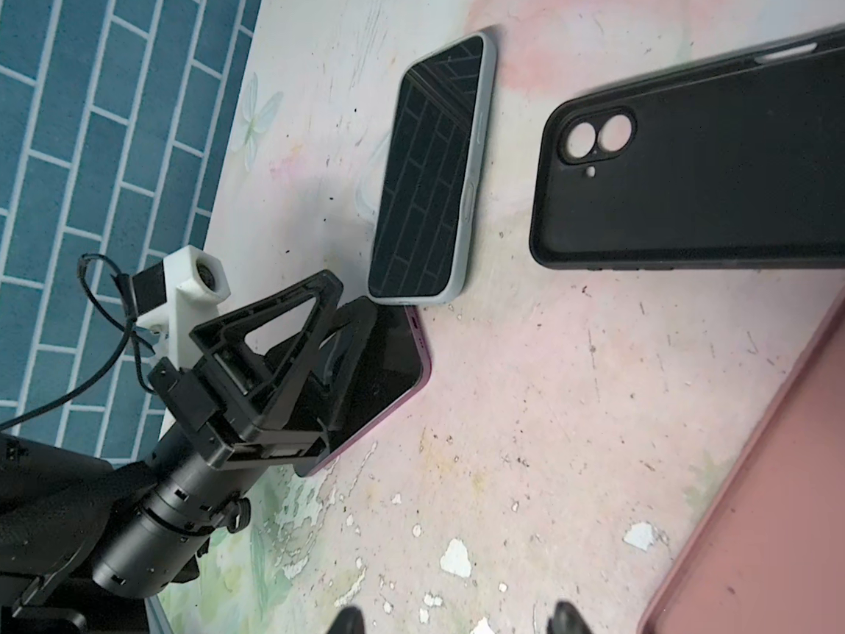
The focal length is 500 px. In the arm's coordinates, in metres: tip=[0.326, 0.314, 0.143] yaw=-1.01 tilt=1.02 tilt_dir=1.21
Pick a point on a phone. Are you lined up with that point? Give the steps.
Phone: at (387, 381)
Where the gripper would land if lowered vertically: (684, 565)
Gap right in the image ≈ -0.163 m
Gap up in the image ≈ 0.088 m
Image right, in the arm's axes = (cos(yaw), sin(yaw)) = (cos(-1.01), sin(-1.01)) = (0.532, -0.847)
Image up, in the arm's axes = (-sin(yaw), cos(yaw)) = (0.847, 0.532)
Move = gap right · image right + gap up · image up = -0.163 · (0.532, -0.847) + 0.088 · (0.847, 0.532) = (-0.012, 0.185) m
Goal = tip + move = (0.326, 0.314) + (-0.012, 0.185) = (0.314, 0.499) m
Length of the move = √((-0.012)² + 0.185²) = 0.185 m
Lined up (within 0.02 m)? 0.185 ≥ 0.02, so no
